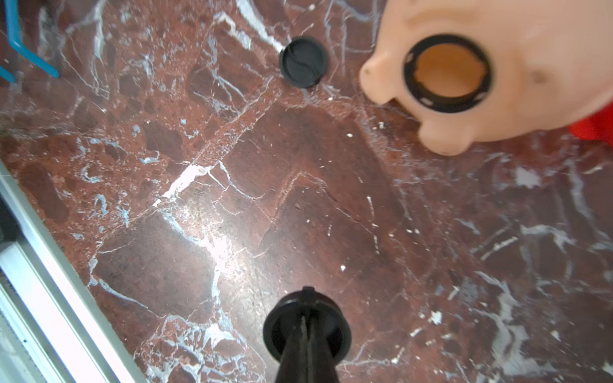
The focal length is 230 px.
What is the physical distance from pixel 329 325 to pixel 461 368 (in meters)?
0.166

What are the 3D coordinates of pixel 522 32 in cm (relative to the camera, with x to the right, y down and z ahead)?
(8.3, -5.7, 8.9)

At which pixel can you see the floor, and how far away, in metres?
[302, 66], 0.179 metres

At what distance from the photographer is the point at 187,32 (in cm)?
18.1

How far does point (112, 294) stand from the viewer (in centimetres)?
18.0

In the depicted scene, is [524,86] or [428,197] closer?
[524,86]

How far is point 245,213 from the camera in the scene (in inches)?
7.09

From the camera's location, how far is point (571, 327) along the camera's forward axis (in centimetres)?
18.0

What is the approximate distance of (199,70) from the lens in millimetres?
181

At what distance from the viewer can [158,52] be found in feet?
0.594

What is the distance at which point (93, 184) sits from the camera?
18.0 cm

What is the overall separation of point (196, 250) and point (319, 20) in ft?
0.644

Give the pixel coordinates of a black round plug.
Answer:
[279,329]

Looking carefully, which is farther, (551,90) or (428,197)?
(428,197)

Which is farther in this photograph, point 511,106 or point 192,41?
point 192,41

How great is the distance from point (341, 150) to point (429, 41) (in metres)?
0.084

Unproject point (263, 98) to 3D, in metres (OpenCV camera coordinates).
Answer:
(-0.034, -0.068, 0.181)

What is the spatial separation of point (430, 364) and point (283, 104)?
0.226 meters

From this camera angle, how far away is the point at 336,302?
18.0 centimetres
